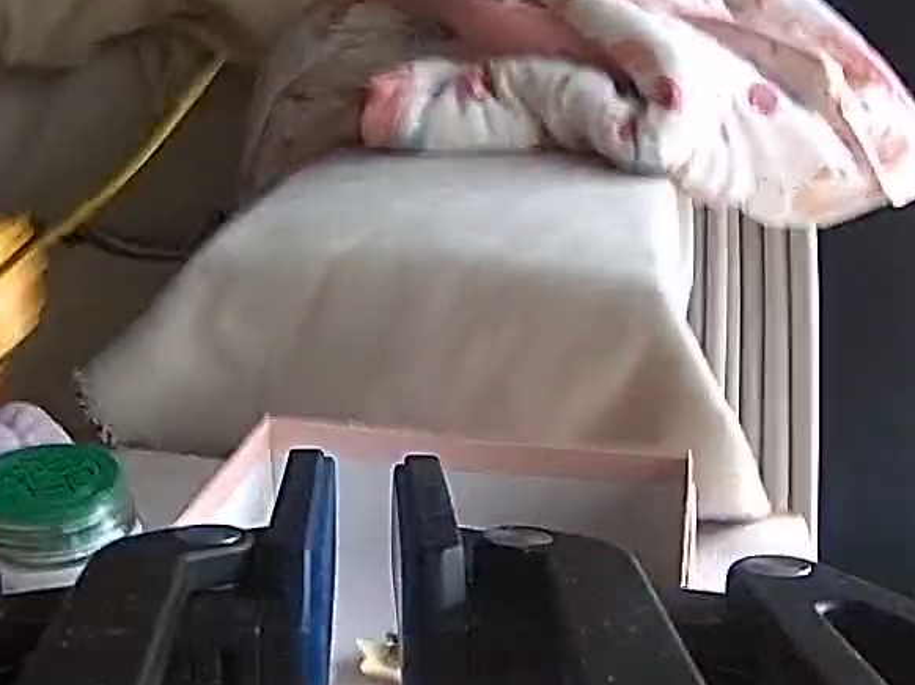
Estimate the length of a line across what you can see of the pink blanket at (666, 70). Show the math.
Actual size ≈ 47.5 cm
Opposite edges: (280, 48), (903, 85)
Size in the image = √((903 − 280)² + (85 − 48)²) = 624 px
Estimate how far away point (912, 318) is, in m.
1.04
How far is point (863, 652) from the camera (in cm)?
7.8
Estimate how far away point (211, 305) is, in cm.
59.8
